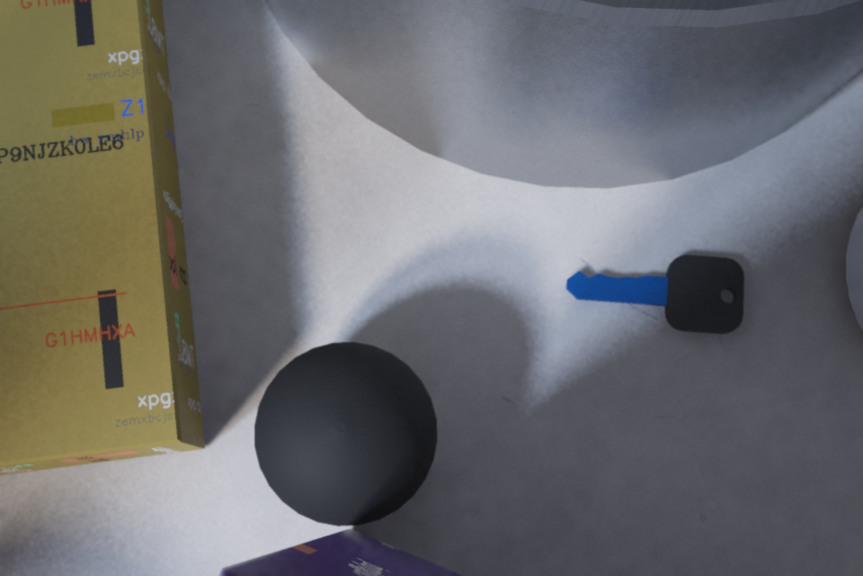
The distance from the camera to the key located at [677, 292] is 12.1 in.
Relative to the camera, the ball located at [345, 434] sits at a depth of 10.3 in.
The scene depth at the surface at [324, 34] is 10.9 in.
The surface at [537, 463] is at a depth of 11.9 in.
The direct distance between the key located at [677, 292] and the ball located at [345, 434] works out to 3.9 in.
The scene depth at the surface at [769, 17] is 8.0 in.
Between the surface at [728, 22] and the surface at [66, 460], the greater distance from the camera belongs to the surface at [66, 460].
The camera sees the surface at [140, 409] at a depth of 10.7 in.
